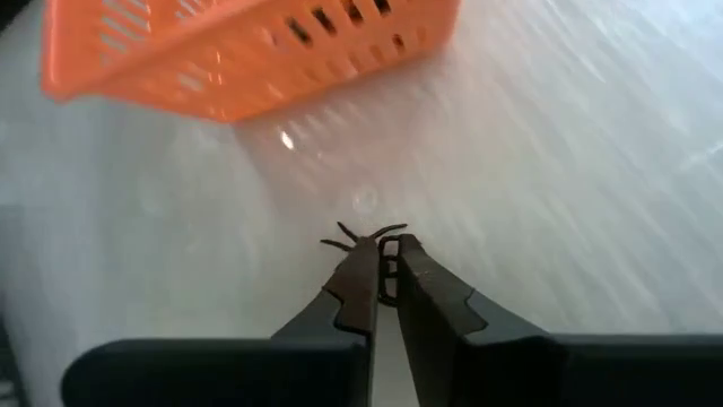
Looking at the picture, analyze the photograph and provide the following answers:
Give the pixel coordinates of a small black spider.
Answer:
(389,230)

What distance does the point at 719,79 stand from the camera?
72 millimetres

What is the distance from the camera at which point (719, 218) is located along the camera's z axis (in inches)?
2.70
